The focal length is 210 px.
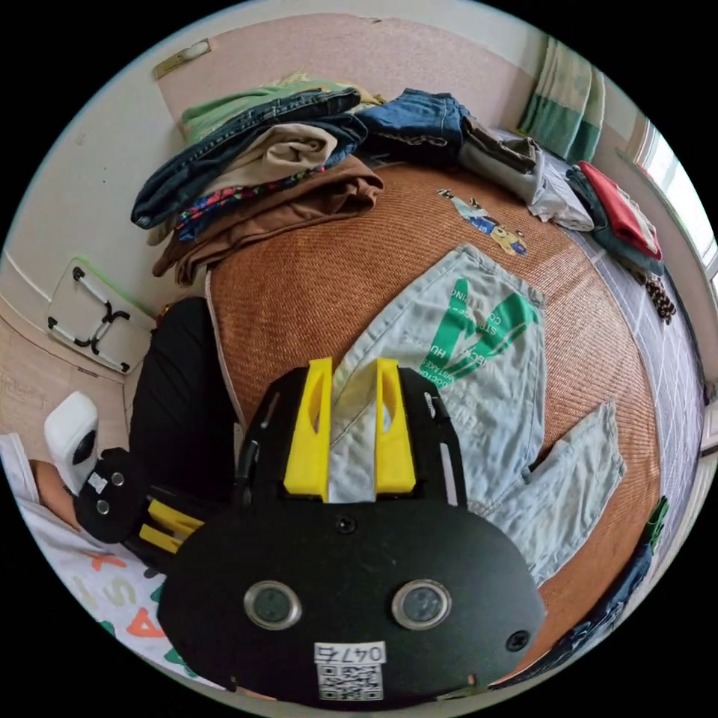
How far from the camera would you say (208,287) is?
0.32 metres

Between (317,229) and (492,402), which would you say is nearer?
(492,402)

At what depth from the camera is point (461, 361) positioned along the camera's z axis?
9.77 inches

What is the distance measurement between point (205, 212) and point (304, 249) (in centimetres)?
20.1

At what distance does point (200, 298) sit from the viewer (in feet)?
1.11

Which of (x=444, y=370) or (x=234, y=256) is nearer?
(x=444, y=370)

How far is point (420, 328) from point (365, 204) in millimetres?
256

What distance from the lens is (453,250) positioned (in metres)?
0.30

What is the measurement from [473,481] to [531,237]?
0.50 meters

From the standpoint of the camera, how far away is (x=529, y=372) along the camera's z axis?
242 mm

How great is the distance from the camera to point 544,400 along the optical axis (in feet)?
0.75

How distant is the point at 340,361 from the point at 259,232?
0.29 meters

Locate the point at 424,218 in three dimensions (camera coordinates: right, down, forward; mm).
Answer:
(115, -274, 323)

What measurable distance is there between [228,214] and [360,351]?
352 millimetres

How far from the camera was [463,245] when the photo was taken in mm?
304

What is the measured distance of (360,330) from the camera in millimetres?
262

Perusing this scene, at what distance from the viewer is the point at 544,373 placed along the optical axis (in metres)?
0.24

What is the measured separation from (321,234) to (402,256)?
0.466 ft

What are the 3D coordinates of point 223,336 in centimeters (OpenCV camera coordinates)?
(-21.9, -4.8, 28.9)

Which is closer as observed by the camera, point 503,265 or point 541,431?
point 541,431

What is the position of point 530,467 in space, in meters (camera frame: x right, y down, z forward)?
(0.223, 0.133, 0.206)
